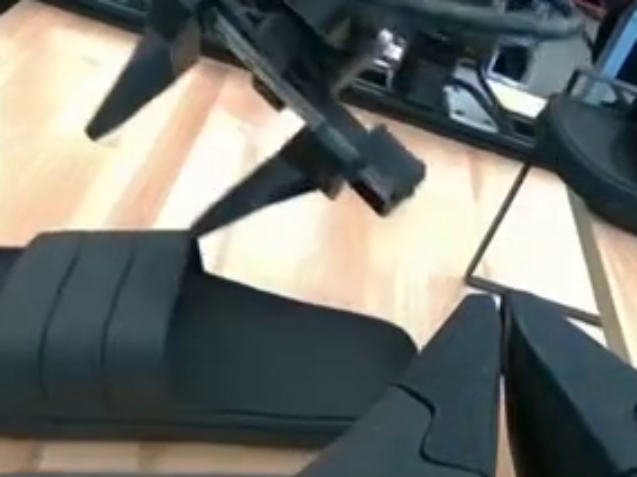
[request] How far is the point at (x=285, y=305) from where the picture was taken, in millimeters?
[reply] The point at (x=285, y=305) sits about 419 mm away.
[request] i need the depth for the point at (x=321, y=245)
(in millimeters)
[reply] About 493 mm.
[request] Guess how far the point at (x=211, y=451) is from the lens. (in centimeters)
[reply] Its depth is about 35.5 cm.
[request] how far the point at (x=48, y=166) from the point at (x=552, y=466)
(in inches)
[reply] It comes to 17.7 in.
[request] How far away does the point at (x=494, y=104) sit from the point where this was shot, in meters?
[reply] 0.673 m.
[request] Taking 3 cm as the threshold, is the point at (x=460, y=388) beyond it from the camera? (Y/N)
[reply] Y.
